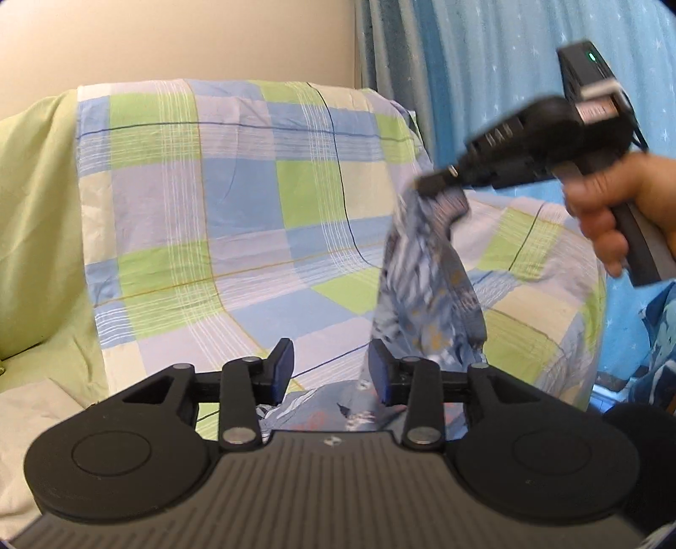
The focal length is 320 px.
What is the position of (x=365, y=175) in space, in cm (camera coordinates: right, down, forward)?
(8.2, -24.1, 77.5)

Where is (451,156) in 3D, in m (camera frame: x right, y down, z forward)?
(0.380, -0.367, 0.928)

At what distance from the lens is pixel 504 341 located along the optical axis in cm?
42.8

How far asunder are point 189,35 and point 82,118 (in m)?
0.547

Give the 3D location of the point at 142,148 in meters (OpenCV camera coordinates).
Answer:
(-0.321, -0.205, 0.436)

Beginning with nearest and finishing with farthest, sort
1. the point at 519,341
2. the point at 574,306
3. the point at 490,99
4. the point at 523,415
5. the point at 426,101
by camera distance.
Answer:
the point at 523,415 < the point at 519,341 < the point at 574,306 < the point at 490,99 < the point at 426,101

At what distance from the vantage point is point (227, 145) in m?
0.542

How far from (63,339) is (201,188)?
41.7 centimetres

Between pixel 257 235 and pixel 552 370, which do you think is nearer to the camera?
pixel 552 370

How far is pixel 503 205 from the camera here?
67.0 centimetres

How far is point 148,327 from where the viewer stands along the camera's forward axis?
45.5cm

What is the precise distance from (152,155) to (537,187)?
3.023ft

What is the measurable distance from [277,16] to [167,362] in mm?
1091

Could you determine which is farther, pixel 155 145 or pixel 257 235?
pixel 257 235

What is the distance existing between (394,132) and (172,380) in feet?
2.912

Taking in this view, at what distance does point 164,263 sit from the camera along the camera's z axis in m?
0.487

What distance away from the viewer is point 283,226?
0.645 metres

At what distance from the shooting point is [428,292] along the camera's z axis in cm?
21.0

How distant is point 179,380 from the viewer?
0.262 ft

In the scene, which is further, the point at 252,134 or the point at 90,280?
the point at 252,134

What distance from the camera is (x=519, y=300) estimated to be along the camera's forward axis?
53.1cm

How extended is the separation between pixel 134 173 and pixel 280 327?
355 millimetres

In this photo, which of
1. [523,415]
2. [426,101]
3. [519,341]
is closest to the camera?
[523,415]
